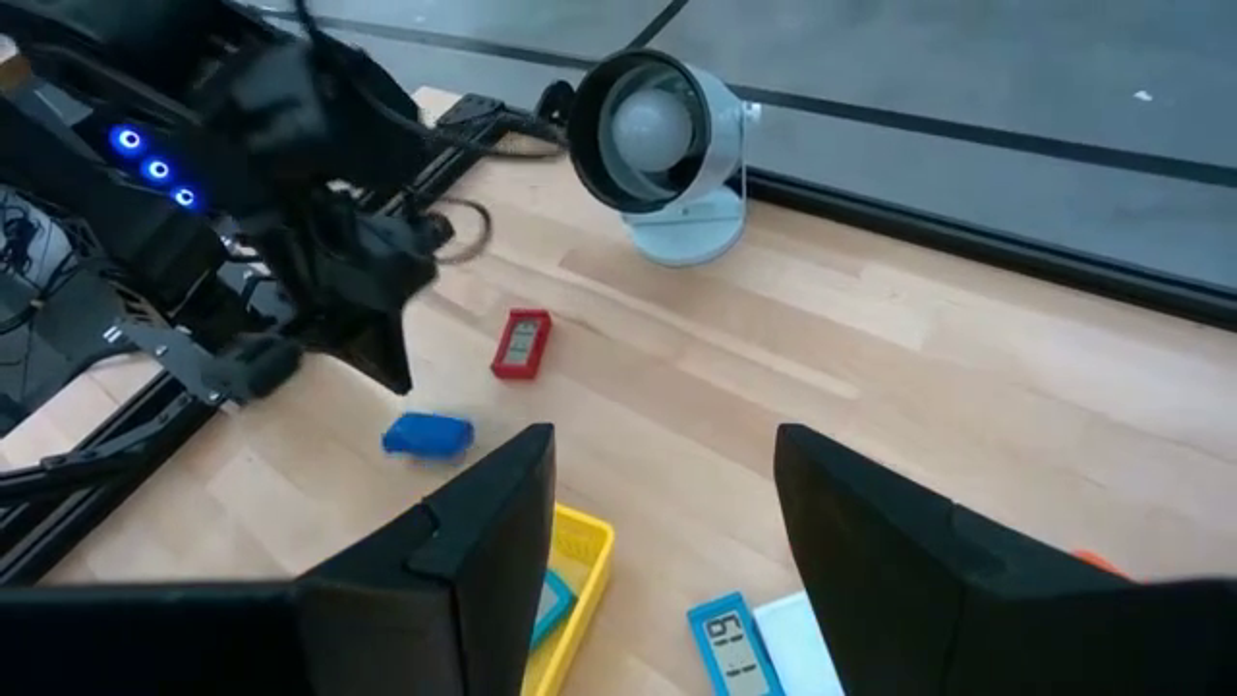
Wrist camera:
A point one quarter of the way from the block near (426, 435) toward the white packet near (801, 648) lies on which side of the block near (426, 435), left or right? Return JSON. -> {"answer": "right"}
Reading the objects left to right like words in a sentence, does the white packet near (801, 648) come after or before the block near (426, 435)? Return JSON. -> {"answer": "after"}
